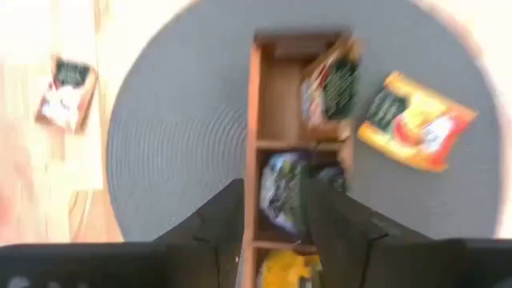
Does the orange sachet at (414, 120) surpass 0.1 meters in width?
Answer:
Nope
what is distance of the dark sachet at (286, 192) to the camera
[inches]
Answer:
About 7.5 inches
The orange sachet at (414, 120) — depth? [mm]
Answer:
About 220 millimeters
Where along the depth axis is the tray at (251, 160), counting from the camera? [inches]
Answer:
About 8.0 inches
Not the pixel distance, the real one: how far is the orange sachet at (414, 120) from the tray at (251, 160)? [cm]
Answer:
About 14.5 centimeters
